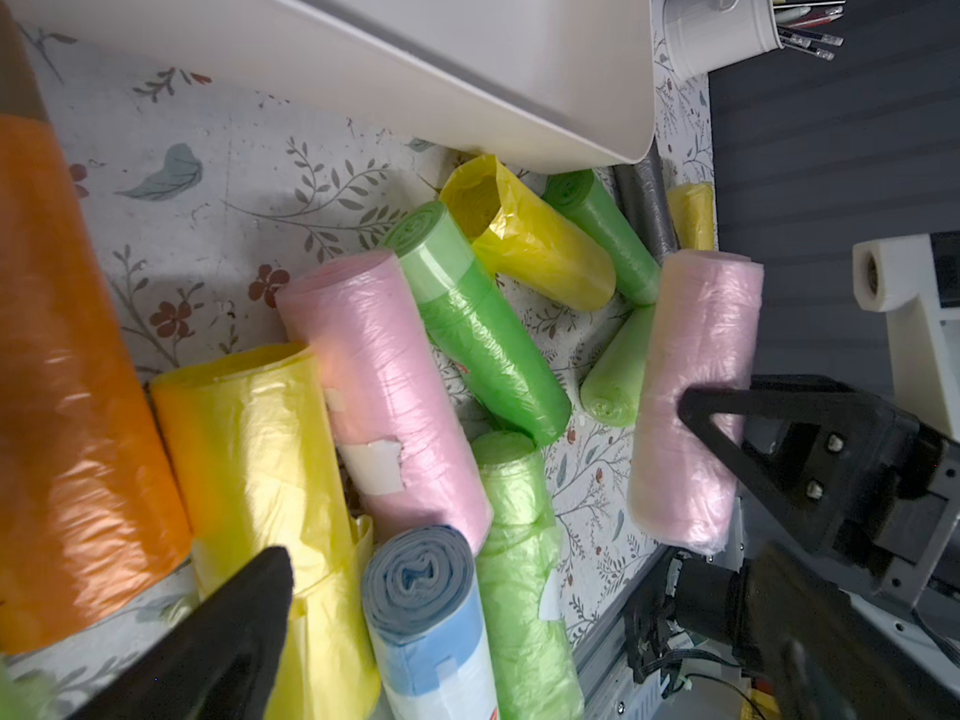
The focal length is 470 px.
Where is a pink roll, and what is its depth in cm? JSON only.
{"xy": [706, 323], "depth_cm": 22.1}
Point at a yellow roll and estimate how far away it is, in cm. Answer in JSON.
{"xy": [244, 421], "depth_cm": 13.8}
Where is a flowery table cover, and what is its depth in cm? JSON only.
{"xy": [230, 185], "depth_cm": 18.0}
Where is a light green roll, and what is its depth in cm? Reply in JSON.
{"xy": [539, 692], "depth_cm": 24.1}
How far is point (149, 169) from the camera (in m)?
0.160
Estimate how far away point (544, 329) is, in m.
0.339
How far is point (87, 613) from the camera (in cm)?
11.5
